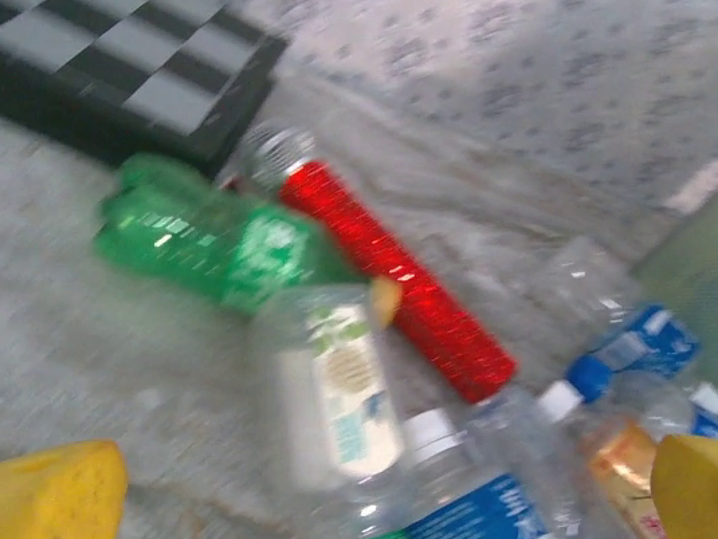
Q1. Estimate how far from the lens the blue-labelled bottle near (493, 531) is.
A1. Roughly 21.5 centimeters from the viewpoint.

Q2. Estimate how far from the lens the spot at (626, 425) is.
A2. Roughly 29.5 centimeters from the viewpoint.

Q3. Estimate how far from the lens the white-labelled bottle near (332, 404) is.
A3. Roughly 22.3 centimeters from the viewpoint.

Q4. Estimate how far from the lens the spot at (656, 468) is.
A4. Roughly 8.9 centimeters from the viewpoint.

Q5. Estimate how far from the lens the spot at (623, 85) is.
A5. Roughly 54.6 centimeters from the viewpoint.

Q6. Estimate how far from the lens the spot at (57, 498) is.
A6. Roughly 7.9 centimeters from the viewpoint.

